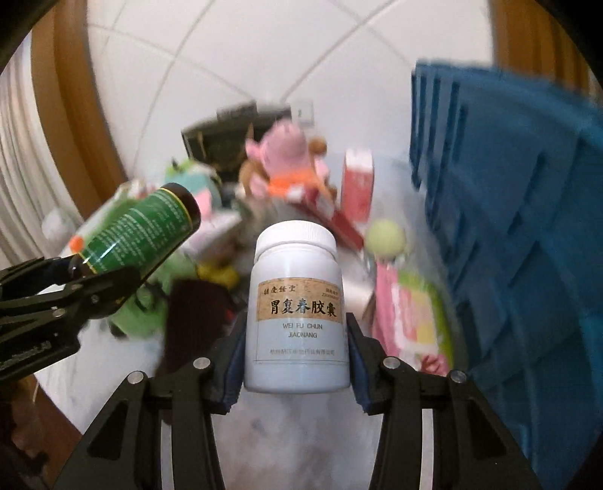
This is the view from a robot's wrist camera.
### Depth estimate for the spot at pixel (371, 361), please. [millimetres]
81 millimeters.

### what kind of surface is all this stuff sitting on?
it's all piled on a pale, whitish surface in front of a white tiled wall.

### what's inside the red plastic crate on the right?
the crate on the right is blue, not red, and you can't see inside it from here.

### If you measured from the camera, would the spot at pixel (291, 66) or the white pill bottle near (296, 305) be closer?
The white pill bottle near (296, 305).

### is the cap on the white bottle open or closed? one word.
closed

### Camera distance of the spot at pixel (321, 263), in millimetres?
107 millimeters.

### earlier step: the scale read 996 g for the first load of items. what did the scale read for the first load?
it read 996 g for the first load.

